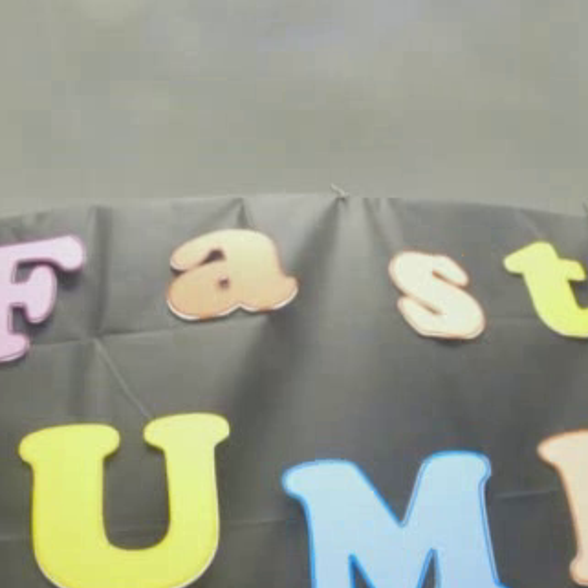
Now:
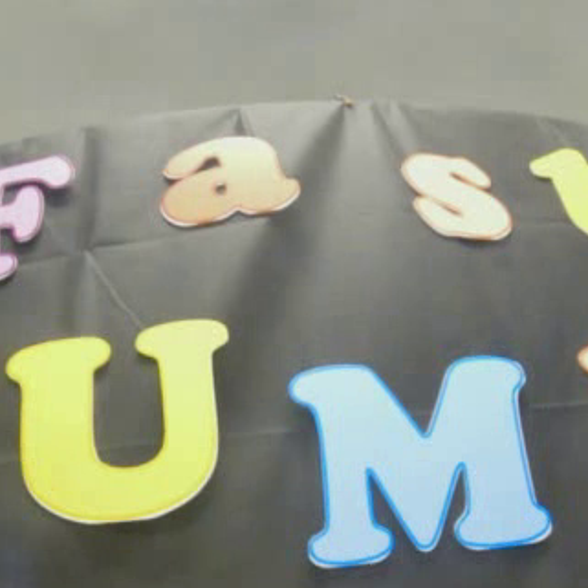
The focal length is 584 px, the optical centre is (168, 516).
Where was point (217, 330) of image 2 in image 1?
[219, 425]
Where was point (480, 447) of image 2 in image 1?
[450, 535]
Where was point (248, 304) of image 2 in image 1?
[246, 399]
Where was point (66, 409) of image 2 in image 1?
[77, 493]
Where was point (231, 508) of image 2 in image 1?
[227, 587]
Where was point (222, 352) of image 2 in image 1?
[223, 446]
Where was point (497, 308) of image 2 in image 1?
[468, 404]
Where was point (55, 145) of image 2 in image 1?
[67, 224]
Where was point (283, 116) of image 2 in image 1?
[282, 208]
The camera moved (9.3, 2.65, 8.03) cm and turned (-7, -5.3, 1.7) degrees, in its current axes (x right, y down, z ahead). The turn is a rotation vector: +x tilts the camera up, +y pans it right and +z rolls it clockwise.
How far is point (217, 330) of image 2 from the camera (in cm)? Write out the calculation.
Same point in image 1: (219, 425)
Lens distortion: too large to triangulate
Estimated depth ≈ 88.2 cm
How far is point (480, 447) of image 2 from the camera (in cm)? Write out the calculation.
Same point in image 1: (450, 535)
Lens distortion: too large to triangulate
Estimated depth ≈ 79.9 cm
